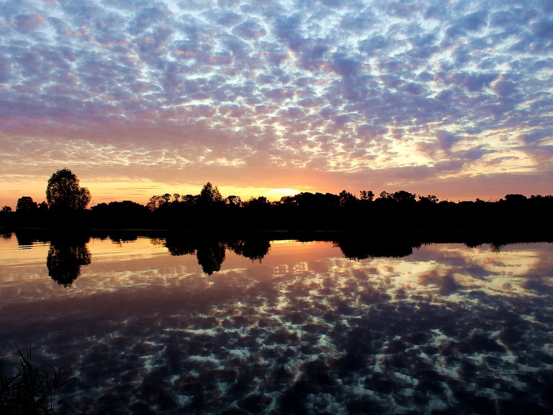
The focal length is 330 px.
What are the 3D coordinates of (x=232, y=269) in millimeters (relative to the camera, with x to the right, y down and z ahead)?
(-3759, 5434, 28788)

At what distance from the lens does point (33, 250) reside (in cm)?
4365

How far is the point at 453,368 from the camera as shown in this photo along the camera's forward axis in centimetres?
1036

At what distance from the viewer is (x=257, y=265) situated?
31081 millimetres

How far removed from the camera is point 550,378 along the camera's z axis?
9.61 metres

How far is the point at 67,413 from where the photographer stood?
831 cm

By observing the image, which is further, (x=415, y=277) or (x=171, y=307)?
(x=415, y=277)

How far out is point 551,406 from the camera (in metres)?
8.23

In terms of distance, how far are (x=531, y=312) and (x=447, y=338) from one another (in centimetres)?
654

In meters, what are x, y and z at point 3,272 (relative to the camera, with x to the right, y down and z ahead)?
(-22.51, 5.37, 27.94)

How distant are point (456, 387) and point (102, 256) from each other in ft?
124

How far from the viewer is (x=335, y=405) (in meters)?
8.56

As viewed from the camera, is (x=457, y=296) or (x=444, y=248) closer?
(x=457, y=296)

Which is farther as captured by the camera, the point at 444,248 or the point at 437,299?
the point at 444,248

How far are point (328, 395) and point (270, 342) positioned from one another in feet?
13.3

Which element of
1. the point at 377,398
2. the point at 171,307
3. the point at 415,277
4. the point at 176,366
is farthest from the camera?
the point at 415,277

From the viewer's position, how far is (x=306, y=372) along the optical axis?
10.3m

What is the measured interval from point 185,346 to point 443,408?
8.70m

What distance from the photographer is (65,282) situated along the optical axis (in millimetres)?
23540

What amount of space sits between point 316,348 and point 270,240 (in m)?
47.2

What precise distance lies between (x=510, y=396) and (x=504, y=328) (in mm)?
5963

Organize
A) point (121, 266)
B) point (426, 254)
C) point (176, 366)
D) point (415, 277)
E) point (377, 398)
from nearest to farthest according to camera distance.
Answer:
point (377, 398), point (176, 366), point (415, 277), point (121, 266), point (426, 254)

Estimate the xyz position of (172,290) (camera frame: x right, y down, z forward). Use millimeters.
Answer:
(-6643, 5324, 21302)
